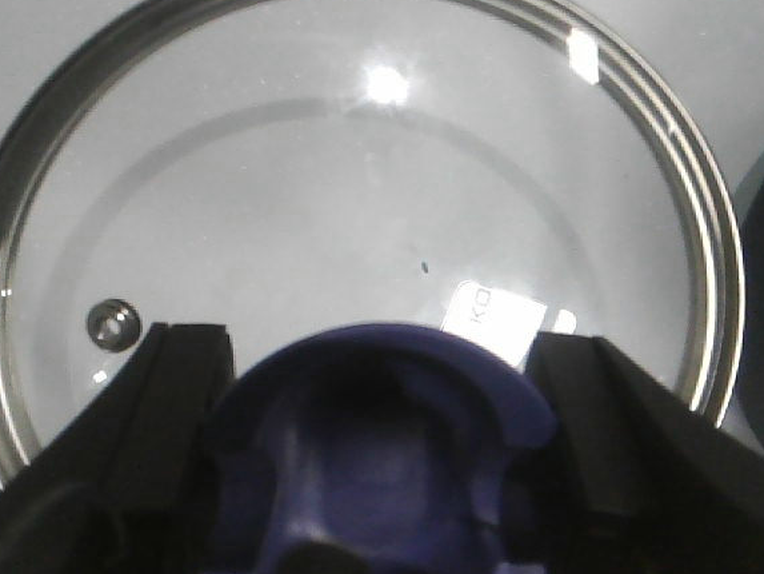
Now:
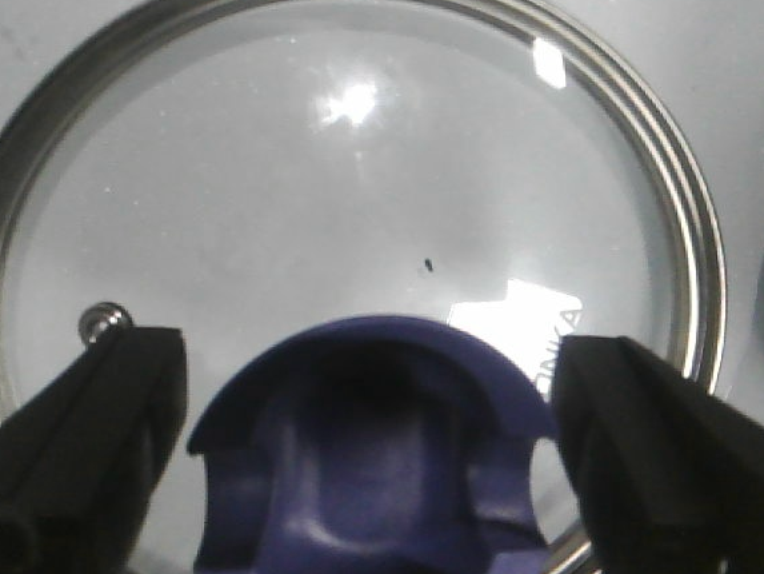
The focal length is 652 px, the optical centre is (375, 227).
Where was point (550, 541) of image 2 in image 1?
hidden
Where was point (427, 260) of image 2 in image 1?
[423, 263]
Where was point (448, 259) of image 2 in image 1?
[438, 268]
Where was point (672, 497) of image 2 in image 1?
on the gripper
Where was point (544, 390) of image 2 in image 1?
hidden
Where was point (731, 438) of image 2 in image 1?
on the gripper
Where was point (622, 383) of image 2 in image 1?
on the gripper
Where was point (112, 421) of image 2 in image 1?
on the gripper
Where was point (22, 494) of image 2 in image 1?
on the gripper
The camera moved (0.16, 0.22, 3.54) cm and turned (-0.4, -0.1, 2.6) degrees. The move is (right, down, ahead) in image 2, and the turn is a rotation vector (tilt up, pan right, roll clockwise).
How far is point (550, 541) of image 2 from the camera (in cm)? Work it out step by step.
Same point in image 1: hidden, so can't triangulate
Depth by eye ~ 17.9 cm
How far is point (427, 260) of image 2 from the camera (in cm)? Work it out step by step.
Same point in image 1: (423, 263)
Lens distortion: small
Without the rotation = (423, 263) rotated by (0.4, 0.1, -2.6) degrees = (426, 256)
Shift in y = 256 - 260 = -4 px, too small to triangulate
Depth by eye ~ 15.9 cm
